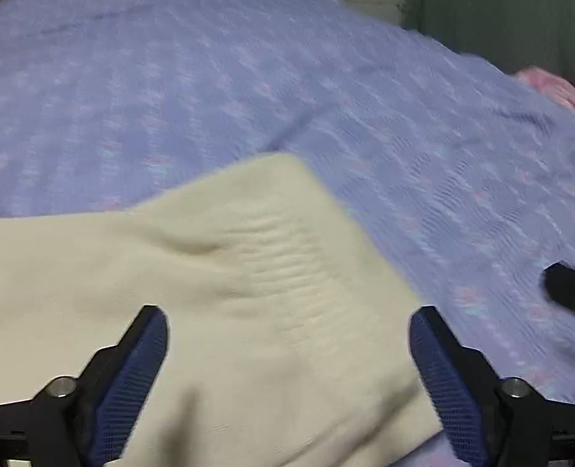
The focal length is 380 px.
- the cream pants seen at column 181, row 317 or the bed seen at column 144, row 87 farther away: the bed
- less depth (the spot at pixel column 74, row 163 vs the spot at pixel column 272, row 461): the spot at pixel column 272, row 461
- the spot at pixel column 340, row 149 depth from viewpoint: 15.5 inches
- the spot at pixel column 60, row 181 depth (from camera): 13.2 inches
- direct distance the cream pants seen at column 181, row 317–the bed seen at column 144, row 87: 15.9 inches
